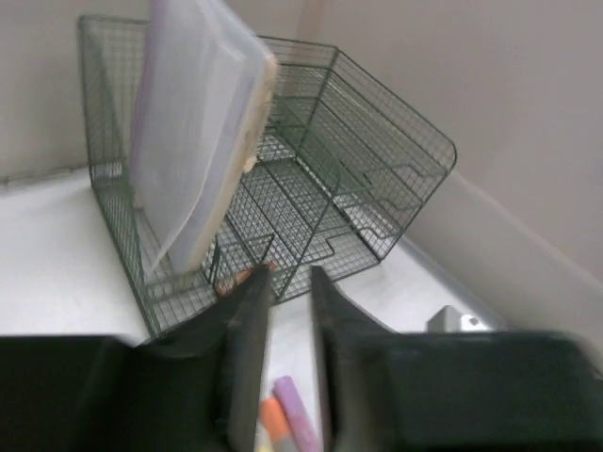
Prompt: How far does point (495, 156) lie from the point of view of this shot, in inches? Tell me briefly.
Response: Somewhere near 24.3 inches.

Prompt: Farther one, point (49, 63) or point (344, 116)? Tell me briefly.
Response: It's point (344, 116).

Prompt: the depth at point (467, 28), in inches? Tell me briefly.
Response: Approximately 22.8 inches.

Prompt: For this image, determine the depth of point (484, 29). [inches] Tell me briefly.
Response: About 22.2 inches from the camera.

Prompt: the camera and point (356, 279) less than 14 inches apart?
Response: no

